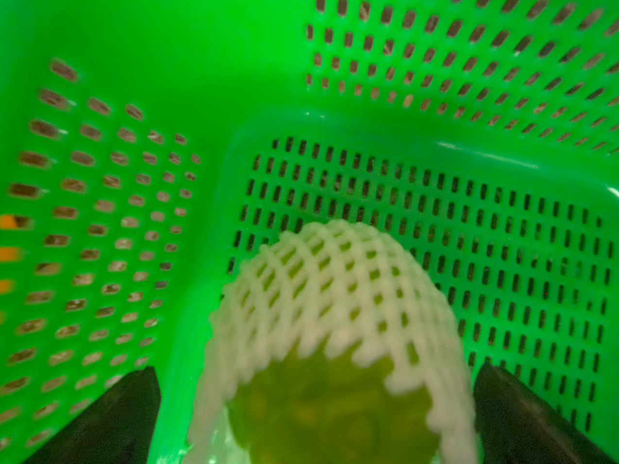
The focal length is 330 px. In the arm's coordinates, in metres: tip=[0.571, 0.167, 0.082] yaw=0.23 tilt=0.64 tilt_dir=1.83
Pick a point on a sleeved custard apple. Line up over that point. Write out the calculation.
Sleeved custard apple: at (332, 412)
Where the gripper would land: (312, 387)
Offset right in the picture ≈ 0.005 m
Offset up in the picture ≈ 0.005 m (measured parallel to the ground, though from here the point appears below the landing spot)
Picture right, in the arm's axes = (cos(yaw), sin(yaw)) = (cos(0.23), sin(0.23)) = (0.974, 0.228)
Picture up, in the arm's axes = (-sin(yaw), cos(yaw)) = (-0.228, 0.974)
Move = offset right · picture right + offset up · picture up = 0.005 · (0.974, 0.228) + 0.005 · (-0.228, 0.974) = (0.004, 0.006) m
Target = tip + move = (0.571, 0.167) + (0.004, 0.006) = (0.575, 0.173) m
Distance to move = √(0.004² + 0.006²) = 0.007 m
Lined up before moving (within 0.02 m)? 0.007 < 0.02, so yes
